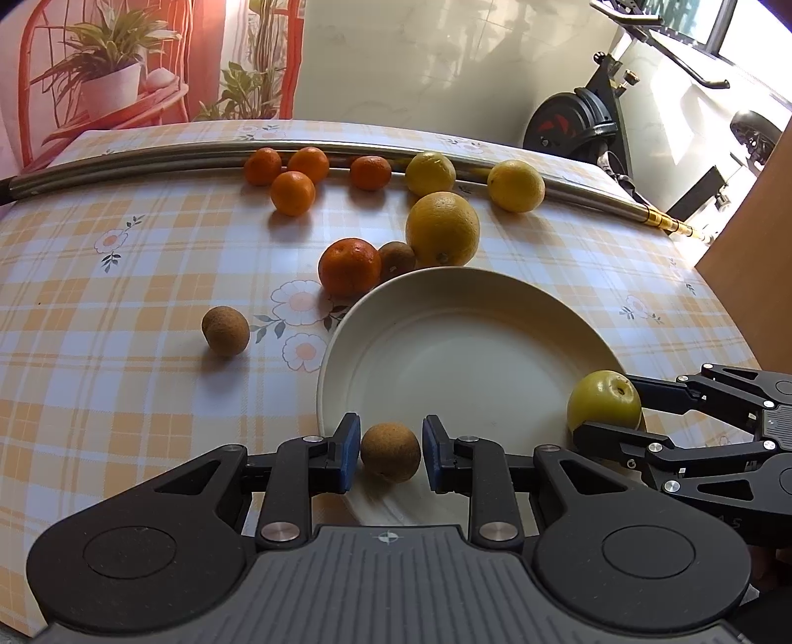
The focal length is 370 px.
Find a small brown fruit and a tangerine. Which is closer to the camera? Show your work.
Small brown fruit: at (391, 454), depth ≈ 13.8 cm
Tangerine: at (349, 268), depth ≈ 21.7 cm
Depths: 13.8 < 21.7
Closer to the camera: small brown fruit
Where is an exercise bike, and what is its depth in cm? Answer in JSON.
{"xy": [584, 124], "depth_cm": 97.5}
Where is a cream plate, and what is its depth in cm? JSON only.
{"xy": [446, 337], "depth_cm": 22.8}
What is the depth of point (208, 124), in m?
0.39
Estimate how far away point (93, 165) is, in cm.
25.8
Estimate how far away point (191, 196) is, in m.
0.28
